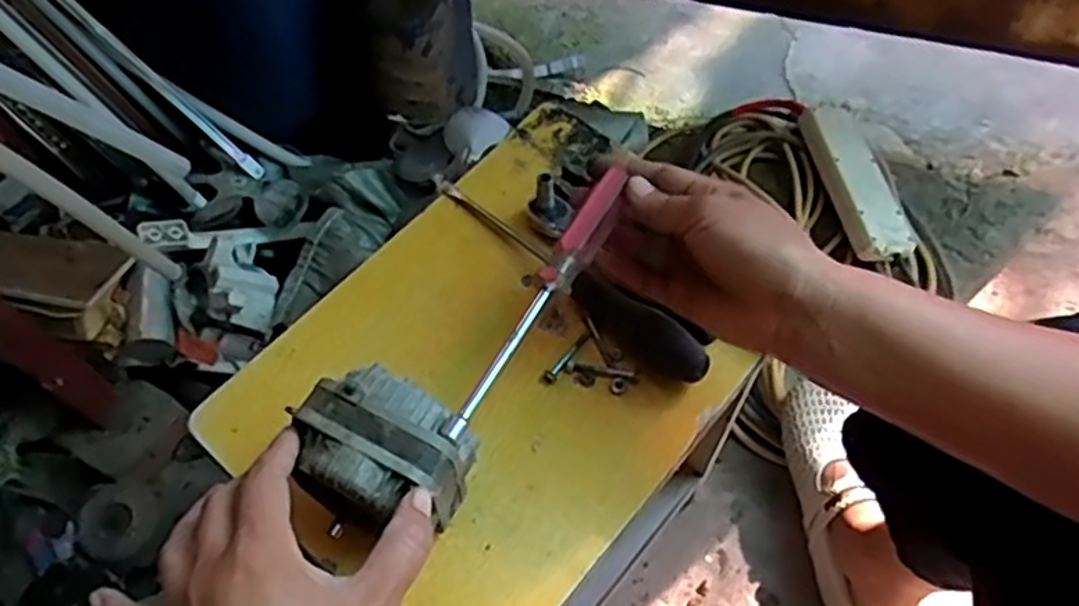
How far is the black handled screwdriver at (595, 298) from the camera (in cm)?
52.7
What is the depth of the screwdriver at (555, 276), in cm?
42.8
